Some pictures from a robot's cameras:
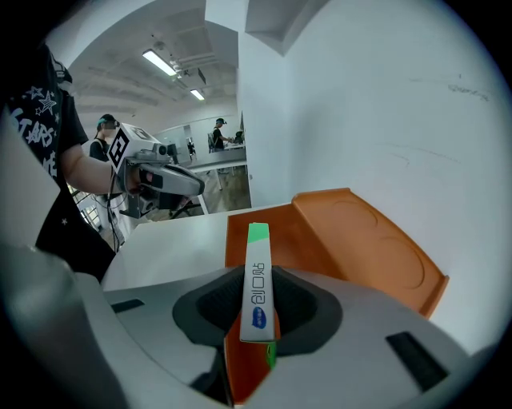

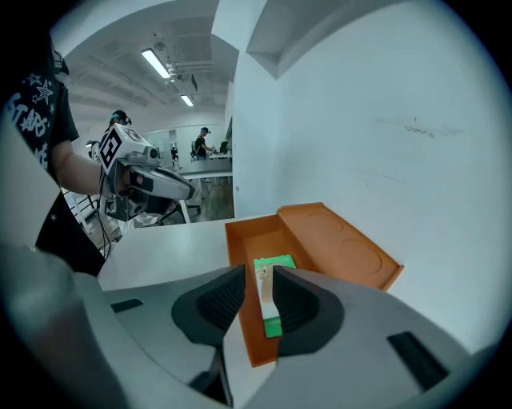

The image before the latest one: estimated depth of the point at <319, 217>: 19.9 cm
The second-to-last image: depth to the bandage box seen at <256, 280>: 9.5 cm
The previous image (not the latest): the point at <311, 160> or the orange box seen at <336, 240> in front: the orange box seen at <336, 240>
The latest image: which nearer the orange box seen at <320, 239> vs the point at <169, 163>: the orange box seen at <320, 239>
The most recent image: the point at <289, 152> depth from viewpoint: 47.8 cm
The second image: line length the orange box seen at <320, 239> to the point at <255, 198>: 55.8 cm
